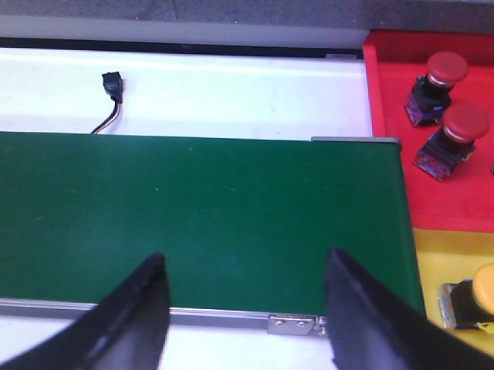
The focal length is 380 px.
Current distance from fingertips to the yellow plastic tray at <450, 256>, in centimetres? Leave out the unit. 29.9
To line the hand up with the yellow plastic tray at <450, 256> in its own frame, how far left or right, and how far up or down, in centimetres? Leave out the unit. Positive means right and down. [18.3, 12.0]
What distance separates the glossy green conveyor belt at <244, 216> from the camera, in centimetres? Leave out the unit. 30.4
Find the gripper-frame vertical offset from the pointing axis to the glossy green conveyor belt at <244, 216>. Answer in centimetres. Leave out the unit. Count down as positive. 6.6
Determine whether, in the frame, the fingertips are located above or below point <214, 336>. above
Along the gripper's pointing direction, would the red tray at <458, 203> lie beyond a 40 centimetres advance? no
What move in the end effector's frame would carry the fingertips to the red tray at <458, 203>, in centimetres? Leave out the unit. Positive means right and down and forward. [20.4, 8.6, 24.4]
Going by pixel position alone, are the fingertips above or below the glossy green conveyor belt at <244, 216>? below
